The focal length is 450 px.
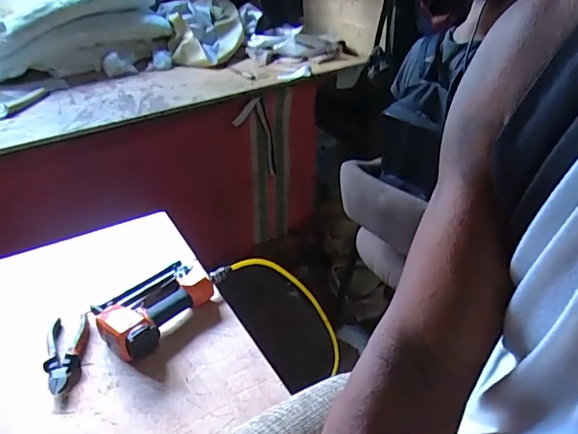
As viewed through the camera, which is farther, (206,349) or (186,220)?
(186,220)

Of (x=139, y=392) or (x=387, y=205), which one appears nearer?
(x=139, y=392)

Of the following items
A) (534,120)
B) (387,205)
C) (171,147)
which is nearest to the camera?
(534,120)

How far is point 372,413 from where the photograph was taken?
325 millimetres

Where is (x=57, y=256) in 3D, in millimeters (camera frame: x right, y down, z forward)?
(-528, 91, 1016)

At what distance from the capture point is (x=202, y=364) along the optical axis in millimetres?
706

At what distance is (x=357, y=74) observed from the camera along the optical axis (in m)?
1.75

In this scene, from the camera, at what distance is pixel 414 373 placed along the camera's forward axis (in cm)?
32.9

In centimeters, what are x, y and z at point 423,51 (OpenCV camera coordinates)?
(33.4, -41.2, 111.9)

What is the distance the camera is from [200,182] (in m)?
1.78

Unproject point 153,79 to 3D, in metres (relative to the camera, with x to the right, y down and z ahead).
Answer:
(-0.521, -0.528, 1.720)

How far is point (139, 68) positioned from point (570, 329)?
6.334 ft

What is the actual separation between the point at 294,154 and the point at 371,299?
67.9 centimetres

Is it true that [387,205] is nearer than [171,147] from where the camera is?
Yes

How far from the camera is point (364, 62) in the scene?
5.845 feet

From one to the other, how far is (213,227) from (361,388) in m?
1.64

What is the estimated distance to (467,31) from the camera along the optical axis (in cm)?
106.0

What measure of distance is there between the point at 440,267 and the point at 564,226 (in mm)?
88

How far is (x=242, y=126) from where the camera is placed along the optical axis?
1.67 metres

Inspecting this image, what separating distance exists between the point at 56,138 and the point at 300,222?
1154mm

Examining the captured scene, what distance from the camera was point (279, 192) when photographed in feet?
6.41

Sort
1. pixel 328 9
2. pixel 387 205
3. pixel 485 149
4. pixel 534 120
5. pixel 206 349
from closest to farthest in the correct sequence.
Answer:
pixel 534 120, pixel 485 149, pixel 206 349, pixel 387 205, pixel 328 9

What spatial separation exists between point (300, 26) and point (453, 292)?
178.1cm
